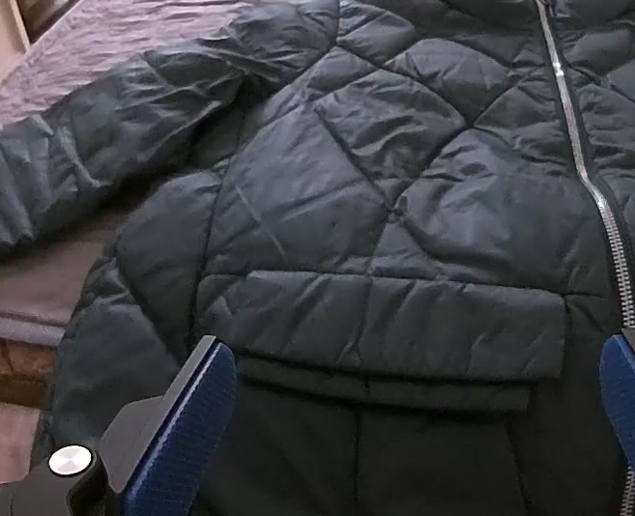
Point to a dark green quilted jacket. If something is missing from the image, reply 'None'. <426, 254>
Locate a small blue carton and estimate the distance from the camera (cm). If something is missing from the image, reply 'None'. None
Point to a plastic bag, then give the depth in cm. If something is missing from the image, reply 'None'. None
